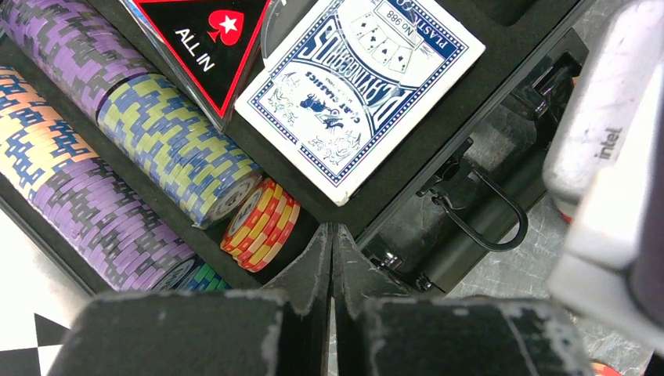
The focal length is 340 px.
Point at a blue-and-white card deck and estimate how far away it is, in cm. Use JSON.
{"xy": [372, 56], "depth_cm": 13.9}
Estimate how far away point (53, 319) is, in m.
0.178
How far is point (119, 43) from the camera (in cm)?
15.5
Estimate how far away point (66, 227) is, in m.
0.149
